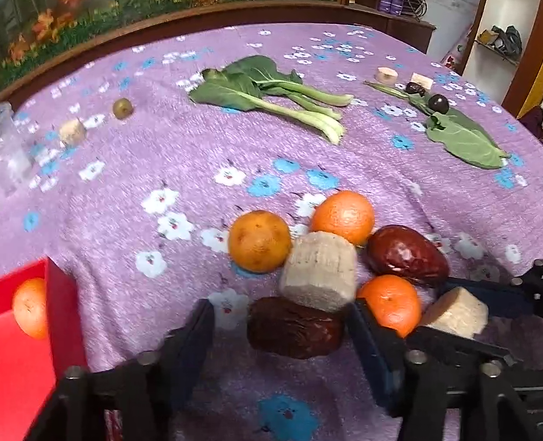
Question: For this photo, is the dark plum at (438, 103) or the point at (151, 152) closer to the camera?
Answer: the point at (151, 152)

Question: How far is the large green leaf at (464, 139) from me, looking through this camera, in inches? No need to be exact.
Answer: 9 inches

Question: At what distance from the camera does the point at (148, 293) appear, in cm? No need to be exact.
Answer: 14 centimeters

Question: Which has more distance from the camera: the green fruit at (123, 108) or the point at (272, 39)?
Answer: the point at (272, 39)

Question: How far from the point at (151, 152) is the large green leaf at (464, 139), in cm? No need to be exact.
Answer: 31 centimeters

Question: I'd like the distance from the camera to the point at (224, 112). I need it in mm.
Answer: 242 millimeters

